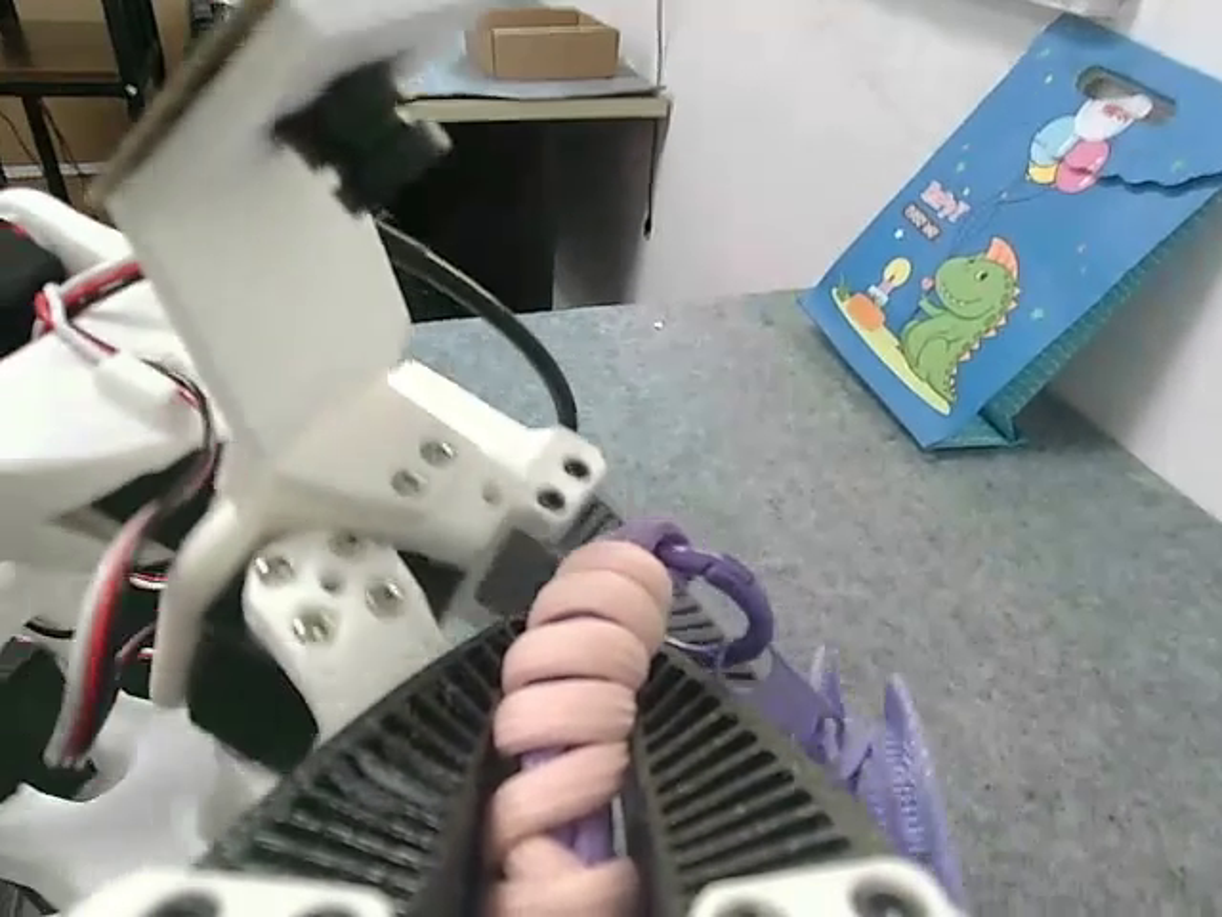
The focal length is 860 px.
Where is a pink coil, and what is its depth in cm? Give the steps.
Pixel: (575, 673)
Edge pixels: (494, 721), (627, 737)
Apparent span = sqrt((627 - 494)^2 + (737 - 721)^2) = 134 px
Real span ≈ 1.6 cm
Depth = focal length * real span / apparent span = 860 * 1.6 / 134 = 10.3 cm
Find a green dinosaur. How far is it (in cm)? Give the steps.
Pixel: (974, 291)
Edge pixels: (918, 375), (1005, 243)
Apparent span = sqrt((1005 - 918)^2 + (375 - 243)^2) = 158 px
Real span ≈ 9.4 cm
Depth = focal length * real span / apparent span = 860 * 9.4 / 158 = 51.2 cm
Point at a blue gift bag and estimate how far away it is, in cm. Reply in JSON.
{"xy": [1072, 180], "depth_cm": 51.5}
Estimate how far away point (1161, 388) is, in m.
0.532
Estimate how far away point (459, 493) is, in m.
0.149
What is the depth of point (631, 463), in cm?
52.4
